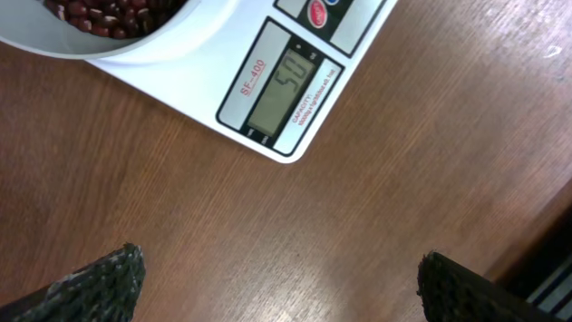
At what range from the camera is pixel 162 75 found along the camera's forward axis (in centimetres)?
16.9

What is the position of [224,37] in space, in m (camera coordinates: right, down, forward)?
(-0.035, -0.070, 0.166)

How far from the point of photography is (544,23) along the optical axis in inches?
7.71

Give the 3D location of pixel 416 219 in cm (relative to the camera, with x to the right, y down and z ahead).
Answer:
(10.4, 4.6, 23.3)

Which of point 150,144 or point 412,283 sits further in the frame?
point 412,283

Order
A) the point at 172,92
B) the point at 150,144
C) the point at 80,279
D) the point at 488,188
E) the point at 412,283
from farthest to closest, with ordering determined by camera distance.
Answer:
the point at 412,283 → the point at 488,188 → the point at 150,144 → the point at 172,92 → the point at 80,279

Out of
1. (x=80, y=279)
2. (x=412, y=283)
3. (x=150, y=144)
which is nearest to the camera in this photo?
(x=80, y=279)

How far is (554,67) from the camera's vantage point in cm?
20.5

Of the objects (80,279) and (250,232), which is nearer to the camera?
(80,279)

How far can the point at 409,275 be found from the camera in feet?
0.814

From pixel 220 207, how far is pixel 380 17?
0.167 m

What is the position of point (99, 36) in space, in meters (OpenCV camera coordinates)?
(-0.093, -0.062, 0.146)

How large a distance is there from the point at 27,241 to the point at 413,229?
0.300 meters

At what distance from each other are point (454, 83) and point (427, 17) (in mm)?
49

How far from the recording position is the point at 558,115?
0.215m

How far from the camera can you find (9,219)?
0.711ft

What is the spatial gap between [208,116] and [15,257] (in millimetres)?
196

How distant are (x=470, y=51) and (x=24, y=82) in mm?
297

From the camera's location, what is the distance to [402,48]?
0.643 ft

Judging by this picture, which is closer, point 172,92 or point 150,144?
point 172,92

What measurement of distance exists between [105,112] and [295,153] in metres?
0.131

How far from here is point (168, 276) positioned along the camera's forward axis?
0.776 feet

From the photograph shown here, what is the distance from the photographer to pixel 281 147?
0.633ft
